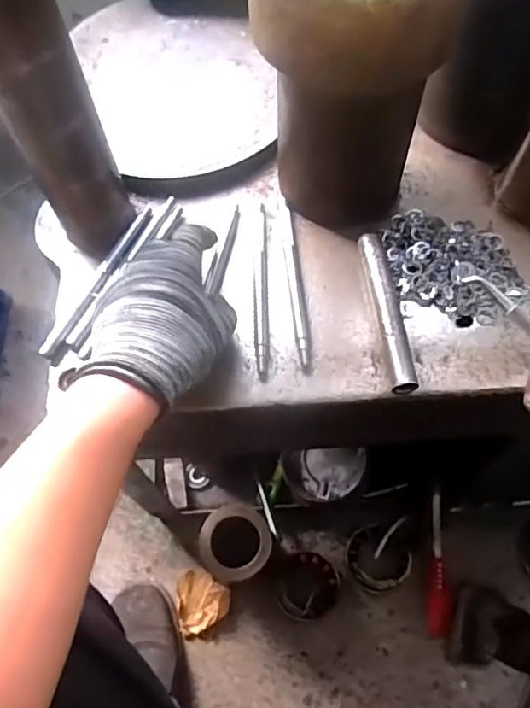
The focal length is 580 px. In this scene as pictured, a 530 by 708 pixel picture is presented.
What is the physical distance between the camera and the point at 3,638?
0.957 feet

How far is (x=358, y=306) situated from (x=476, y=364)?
10.5cm

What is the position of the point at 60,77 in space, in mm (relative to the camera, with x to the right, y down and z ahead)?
(-134, -181, 378)

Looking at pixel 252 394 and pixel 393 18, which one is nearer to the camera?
pixel 393 18

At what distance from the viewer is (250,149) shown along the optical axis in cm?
53.8

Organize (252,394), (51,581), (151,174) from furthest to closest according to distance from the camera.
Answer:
1. (151,174)
2. (252,394)
3. (51,581)

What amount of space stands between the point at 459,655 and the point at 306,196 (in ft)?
2.033

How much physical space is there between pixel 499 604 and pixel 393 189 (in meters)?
0.562

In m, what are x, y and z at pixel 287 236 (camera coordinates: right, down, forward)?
(0.019, -0.103, 0.508)

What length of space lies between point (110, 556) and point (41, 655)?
0.542 metres

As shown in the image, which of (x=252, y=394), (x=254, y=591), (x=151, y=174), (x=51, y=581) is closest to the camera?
(x=51, y=581)

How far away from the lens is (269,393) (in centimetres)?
45.7

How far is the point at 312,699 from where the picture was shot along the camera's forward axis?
74.3 centimetres

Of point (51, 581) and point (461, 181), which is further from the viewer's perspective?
point (461, 181)

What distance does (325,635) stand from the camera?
2.534ft

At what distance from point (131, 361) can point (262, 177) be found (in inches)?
10.26

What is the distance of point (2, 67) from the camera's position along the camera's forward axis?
35.6 cm

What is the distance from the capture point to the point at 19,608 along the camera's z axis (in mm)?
300

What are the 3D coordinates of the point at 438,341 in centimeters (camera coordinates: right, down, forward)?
(14.1, -1.0, 46.9)

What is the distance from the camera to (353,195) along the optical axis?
491 millimetres

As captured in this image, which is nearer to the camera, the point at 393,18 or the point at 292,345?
the point at 393,18

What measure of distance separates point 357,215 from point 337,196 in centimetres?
3.0

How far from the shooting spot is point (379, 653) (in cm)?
76.0
